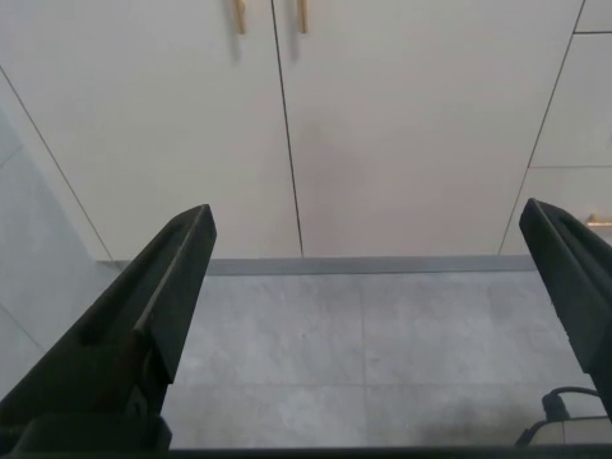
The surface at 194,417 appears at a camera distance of 78cm.
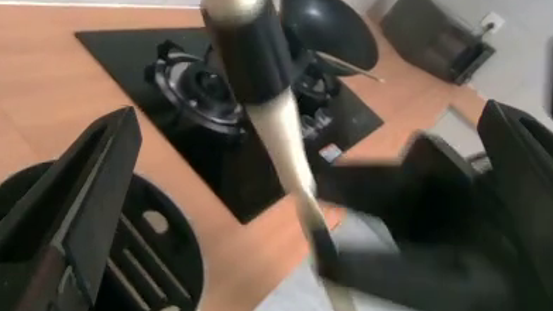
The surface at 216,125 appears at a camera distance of 76cm.
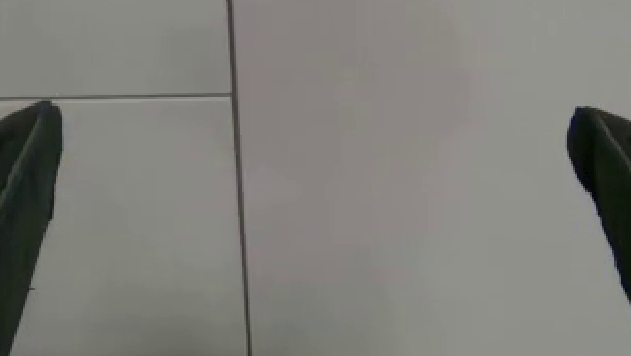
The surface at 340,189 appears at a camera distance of 36cm.
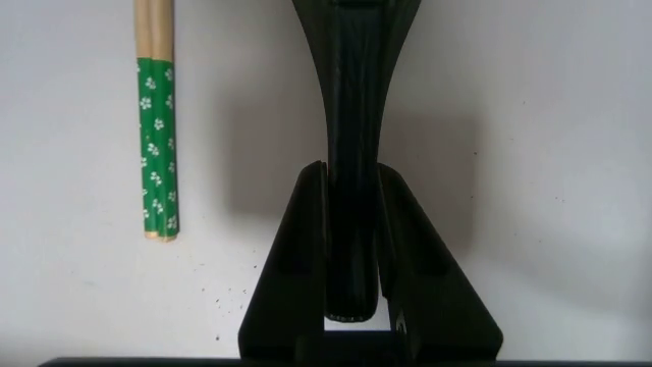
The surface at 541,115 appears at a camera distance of 14cm.
